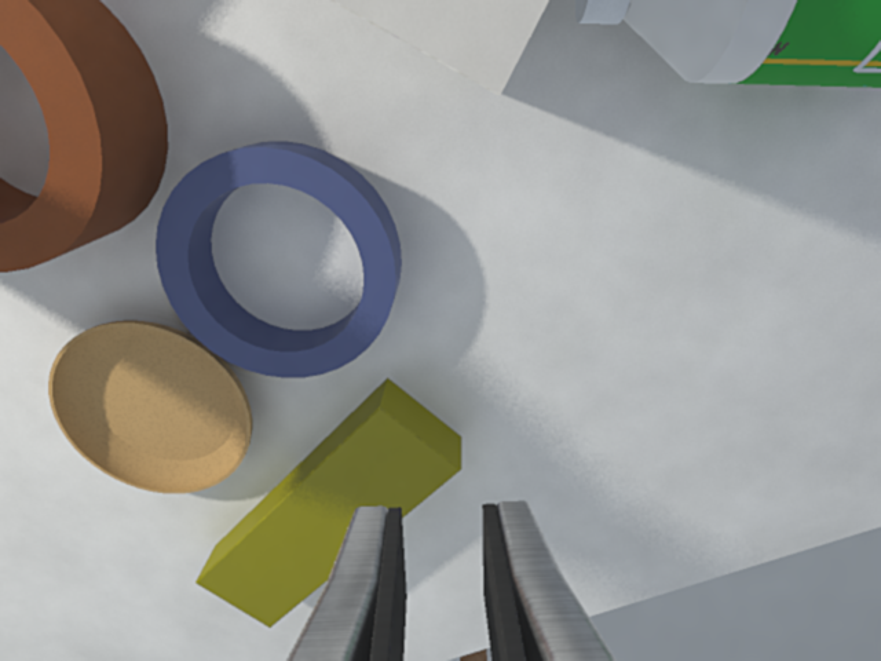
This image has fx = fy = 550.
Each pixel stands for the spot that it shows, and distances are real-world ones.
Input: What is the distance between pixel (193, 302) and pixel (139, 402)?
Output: about 0.087 m
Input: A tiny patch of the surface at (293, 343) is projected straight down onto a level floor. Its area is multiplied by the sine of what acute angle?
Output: about 0°
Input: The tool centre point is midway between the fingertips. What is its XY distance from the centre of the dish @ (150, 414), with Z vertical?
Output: about 0.174 m
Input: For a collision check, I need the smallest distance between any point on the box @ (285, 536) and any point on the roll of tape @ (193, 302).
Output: about 0.025 m
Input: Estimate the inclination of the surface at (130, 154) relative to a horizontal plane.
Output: about 90°
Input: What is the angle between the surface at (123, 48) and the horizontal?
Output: about 90°
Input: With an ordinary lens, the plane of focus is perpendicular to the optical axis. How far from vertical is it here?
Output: about 65°
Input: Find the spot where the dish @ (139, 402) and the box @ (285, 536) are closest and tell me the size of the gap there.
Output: about 0.026 m
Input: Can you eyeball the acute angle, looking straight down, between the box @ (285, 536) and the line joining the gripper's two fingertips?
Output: about 46°
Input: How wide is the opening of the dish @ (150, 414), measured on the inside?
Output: about 0.099 m
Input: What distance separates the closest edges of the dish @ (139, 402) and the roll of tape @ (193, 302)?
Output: about 0.008 m
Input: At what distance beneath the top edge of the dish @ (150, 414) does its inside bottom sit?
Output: about 0.013 m
